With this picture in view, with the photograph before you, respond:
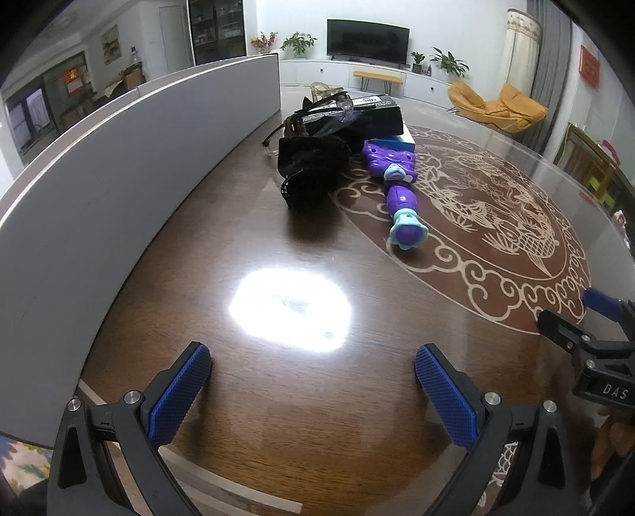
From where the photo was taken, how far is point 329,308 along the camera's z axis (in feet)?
0.397

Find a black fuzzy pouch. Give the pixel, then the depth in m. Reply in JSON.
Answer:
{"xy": [310, 171], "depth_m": 0.131}

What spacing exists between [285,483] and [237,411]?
0.039 m

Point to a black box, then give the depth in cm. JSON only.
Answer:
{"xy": [377, 111], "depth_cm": 17.6}

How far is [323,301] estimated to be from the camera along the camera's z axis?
124 mm

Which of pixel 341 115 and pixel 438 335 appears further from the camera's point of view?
pixel 341 115

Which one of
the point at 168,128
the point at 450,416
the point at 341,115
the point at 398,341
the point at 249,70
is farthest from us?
the point at 249,70

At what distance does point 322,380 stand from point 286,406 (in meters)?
0.020

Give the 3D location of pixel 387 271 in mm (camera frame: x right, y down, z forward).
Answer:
(43, -2, 133)

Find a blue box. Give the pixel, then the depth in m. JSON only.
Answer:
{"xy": [397, 140], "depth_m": 0.195}

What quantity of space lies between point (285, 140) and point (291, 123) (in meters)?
0.047

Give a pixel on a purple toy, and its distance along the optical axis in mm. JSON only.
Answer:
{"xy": [399, 191], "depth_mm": 143}

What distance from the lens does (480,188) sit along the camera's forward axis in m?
0.192

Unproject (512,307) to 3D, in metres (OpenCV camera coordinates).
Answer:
(0.128, 0.021, 0.116)

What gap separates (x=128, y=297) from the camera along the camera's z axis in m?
0.124

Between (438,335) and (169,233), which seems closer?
(438,335)

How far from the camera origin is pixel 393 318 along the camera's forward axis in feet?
0.383

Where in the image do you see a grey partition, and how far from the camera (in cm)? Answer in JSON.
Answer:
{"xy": [119, 167], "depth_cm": 10.1}

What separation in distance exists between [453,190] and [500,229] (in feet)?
0.182

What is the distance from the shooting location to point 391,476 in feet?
0.239

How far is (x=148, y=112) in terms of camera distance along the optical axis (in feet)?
0.343

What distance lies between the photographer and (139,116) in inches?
3.90

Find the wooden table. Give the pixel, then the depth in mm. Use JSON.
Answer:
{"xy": [278, 397], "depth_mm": 96}
